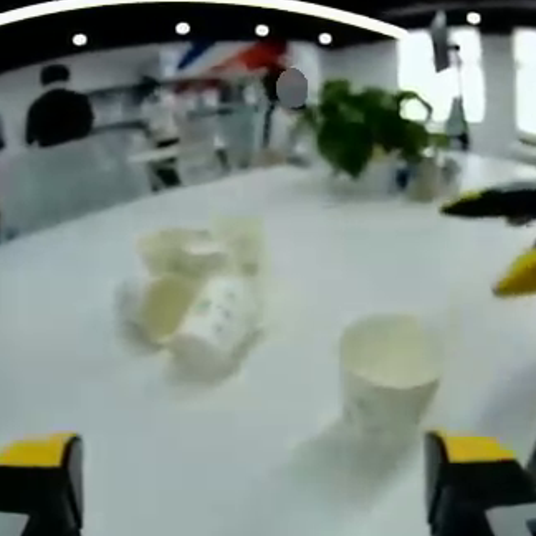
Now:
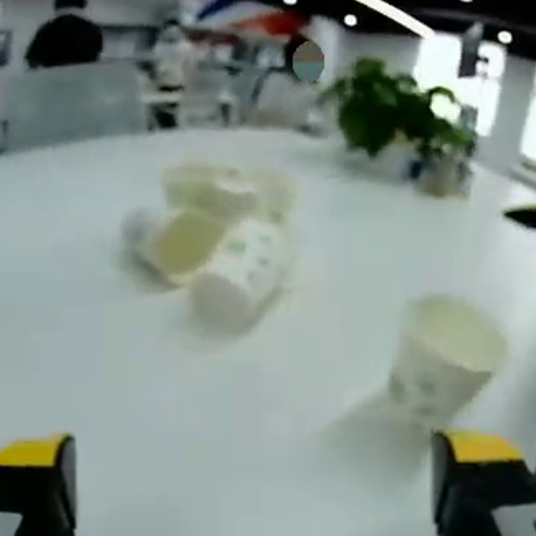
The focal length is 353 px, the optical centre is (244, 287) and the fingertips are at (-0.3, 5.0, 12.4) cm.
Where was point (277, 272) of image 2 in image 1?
[244, 320]
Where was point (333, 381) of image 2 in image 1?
[299, 414]
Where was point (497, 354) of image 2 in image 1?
[439, 363]
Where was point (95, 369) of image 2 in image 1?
[96, 427]
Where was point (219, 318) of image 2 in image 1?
[198, 370]
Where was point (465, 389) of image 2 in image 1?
[408, 405]
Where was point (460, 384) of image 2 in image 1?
[396, 403]
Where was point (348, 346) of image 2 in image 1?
[316, 378]
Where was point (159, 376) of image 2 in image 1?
[148, 427]
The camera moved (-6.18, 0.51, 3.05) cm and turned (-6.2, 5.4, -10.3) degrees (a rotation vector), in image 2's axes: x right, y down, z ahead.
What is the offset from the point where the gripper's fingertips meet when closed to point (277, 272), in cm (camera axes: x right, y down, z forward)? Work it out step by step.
Match in image 1: (244, 320)
Lens distortion: small
Without the rotation = (244, 320) rotated by (6.2, -5.4, 10.3) degrees = (208, 278)
Shift in x = 208 - 277 = -69 px
Pixels from centre = 208 - 244 = -36 px
Depth = (focal length * move right - pixels from centre * move ahead) / shift = (353 * (-6.18) - (-36) * 3.05) / (-69) = (-2181.54 - (-109.8)) / (-69) = -2071.74 / (-69) = 30.0 cm
Right of the camera = (x - centre x) * depth / focal length = (277 - 244) * 30.0 / 353 = 2.8 cm
Down from the camera = (y - centre y) * depth / focal length = (272 - 287) * 30.0 / 353 = -1.3 cm
Offset = (right, down, depth) - fingertips = (2.8, -1.3, 30.0) - (-0.3, 5.0, 12.4) = (3.1, -6.3, 17.6) cm
Would closing now pinch that exact spot? no
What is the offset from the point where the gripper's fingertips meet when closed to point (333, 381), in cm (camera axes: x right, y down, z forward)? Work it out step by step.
Match in image 1: (299, 414)
Lens distortion: small
Without the rotation = (299, 414) rotated by (6.2, -5.4, 10.3) degrees = (245, 376)
Shift in x = 245 - 333 = -88 px
Pixels from centre = 245 - 244 = 1 px
Depth = (focal length * move right - pixels from centre * move ahead) / shift = (353 * (-6.18) - 1 * 3.05) / (-88) = (-2181.54 - 3.05) / (-88) = -2184.59 / (-88) = 24.8 cm
Right of the camera: about 6.5 cm
Down from the camera: about 6.9 cm
Offset = (right, down, depth) - fingertips = (6.5, 6.9, 24.8) - (-0.3, 5.0, 12.4) = (6.8, 1.9, 12.4) cm
Would closing now pinch that exact spot? no
